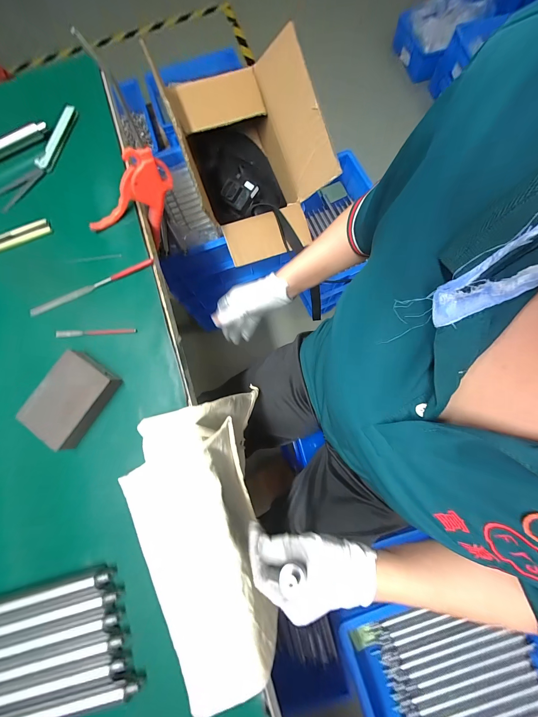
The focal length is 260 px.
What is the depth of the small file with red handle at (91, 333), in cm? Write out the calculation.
Endpoints: (55, 334), (136, 330)
True size ≈ 10.5 cm
Size in the image = √((136 - 55)² + (334 - 330)²) = 81 px
Depth = focal length × true size / size in the image = 260 × 10.5 / 81 = 33.7 cm
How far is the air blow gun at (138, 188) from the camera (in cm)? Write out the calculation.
Endpoints: (129, 146), (109, 227)
True size ≈ 11.3 cm
Size in the image = √((129 - 109)² + (227 - 146)²) = 83 px
Depth = focal length × true size / size in the image = 260 × 11.3 / 83 = 35.4 cm
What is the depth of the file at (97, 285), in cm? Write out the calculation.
Endpoints: (30, 314), (153, 261)
True size ≈ 17.6 cm
Size in the image = √((153 - 30)² + (314 - 261)²) = 134 px
Depth = focal length × true size / size in the image = 260 × 17.6 / 134 = 34.1 cm
